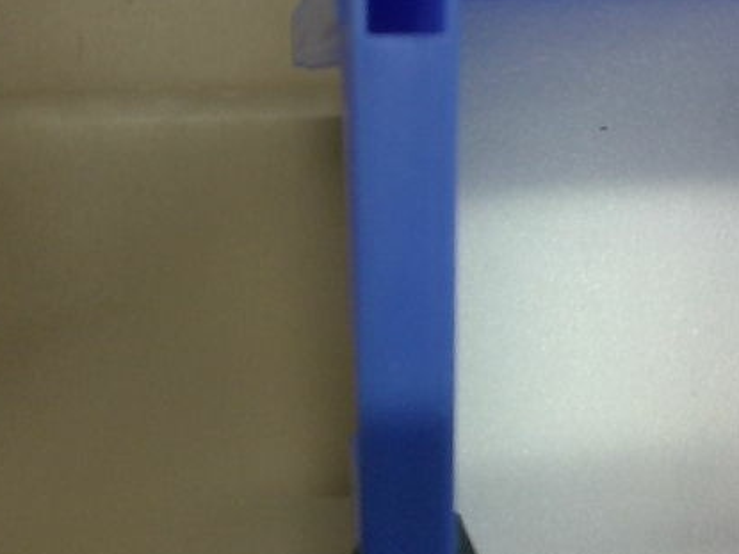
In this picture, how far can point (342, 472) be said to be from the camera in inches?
10.64

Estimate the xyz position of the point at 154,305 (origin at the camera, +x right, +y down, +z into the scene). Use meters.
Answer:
(-0.067, 0.009, 0.255)

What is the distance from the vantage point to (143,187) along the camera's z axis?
0.249 meters

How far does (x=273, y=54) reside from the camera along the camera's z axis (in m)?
0.245

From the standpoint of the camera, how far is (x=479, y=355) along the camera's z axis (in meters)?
0.263

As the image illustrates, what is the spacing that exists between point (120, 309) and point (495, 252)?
11.8cm

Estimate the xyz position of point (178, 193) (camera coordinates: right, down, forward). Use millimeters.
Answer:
(-58, -26, 250)

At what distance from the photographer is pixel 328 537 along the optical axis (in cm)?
27.3

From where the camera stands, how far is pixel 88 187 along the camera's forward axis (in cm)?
24.7

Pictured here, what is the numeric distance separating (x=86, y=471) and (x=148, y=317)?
54 millimetres

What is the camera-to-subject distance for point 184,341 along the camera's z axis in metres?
0.258

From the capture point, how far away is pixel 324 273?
25.8 cm

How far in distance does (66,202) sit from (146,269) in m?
0.031

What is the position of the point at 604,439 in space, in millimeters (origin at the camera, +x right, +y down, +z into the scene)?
(77, 53, 273)

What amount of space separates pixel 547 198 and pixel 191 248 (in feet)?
0.365

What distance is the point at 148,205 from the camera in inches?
9.83
